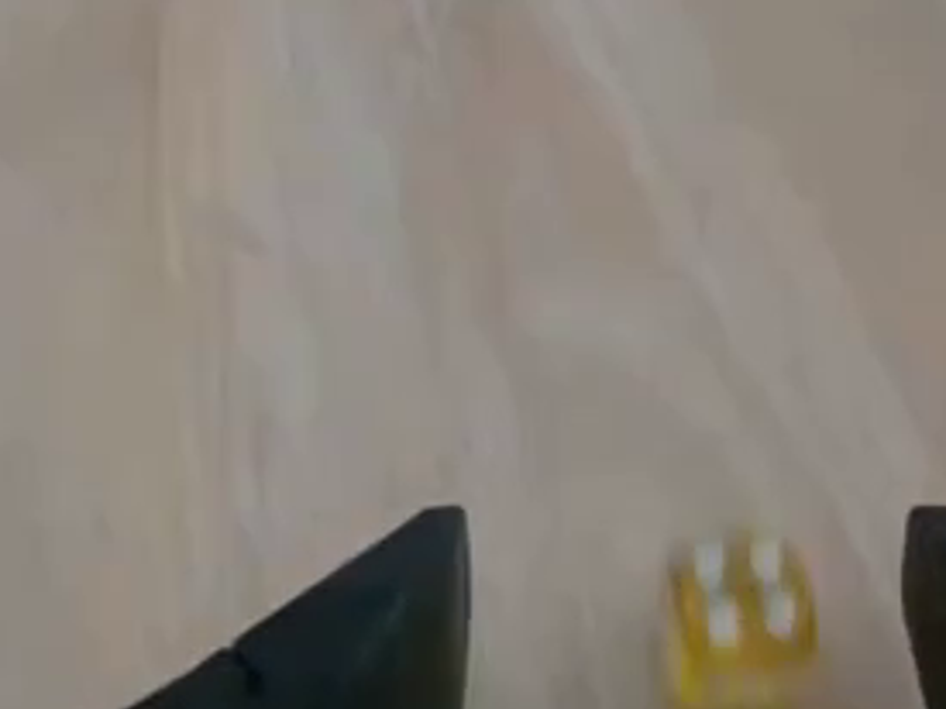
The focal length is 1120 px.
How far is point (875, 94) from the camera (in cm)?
18.9
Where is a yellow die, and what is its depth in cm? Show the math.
Pixel: (744, 600)
Endpoints: (665, 628), (813, 628)
Size in pixels = 813 - 665 = 148 px
True size: about 1.5 cm
Distance from the camera = focal length * true size / size in pixels = 1120 * 1.5 / 148 = 11.4 cm
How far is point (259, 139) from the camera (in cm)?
17.5
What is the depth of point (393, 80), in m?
0.186
